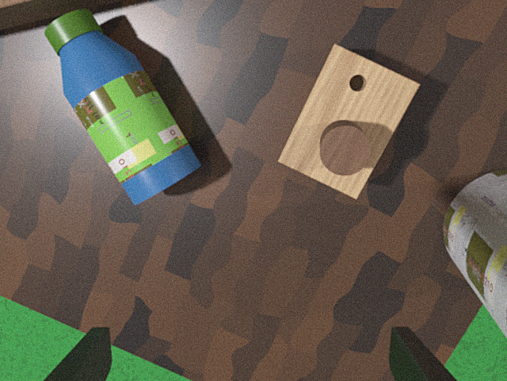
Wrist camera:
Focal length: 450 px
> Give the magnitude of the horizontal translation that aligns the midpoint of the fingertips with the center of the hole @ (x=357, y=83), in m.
0.06 m.
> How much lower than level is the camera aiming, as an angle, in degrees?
73°.
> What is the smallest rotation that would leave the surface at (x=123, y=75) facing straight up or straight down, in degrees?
52°.
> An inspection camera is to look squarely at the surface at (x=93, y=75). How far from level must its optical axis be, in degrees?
73°.
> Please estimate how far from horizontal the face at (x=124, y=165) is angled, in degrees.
16°.
